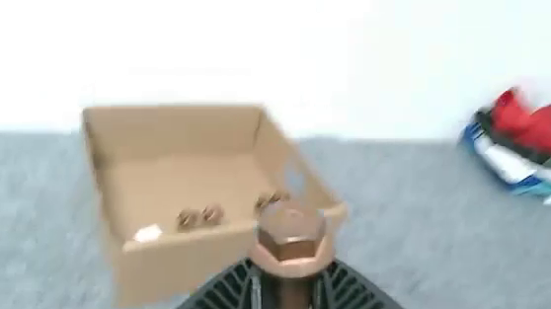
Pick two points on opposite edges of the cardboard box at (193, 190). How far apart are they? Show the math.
True size ≈ 20.1 cm
Opposite edges: (99, 209), (309, 168)
Size in the image = √((309 - 99)² + (209 - 168)²) = 214 px
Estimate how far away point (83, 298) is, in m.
0.337
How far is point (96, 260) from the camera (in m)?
0.367
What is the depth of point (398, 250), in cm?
48.6
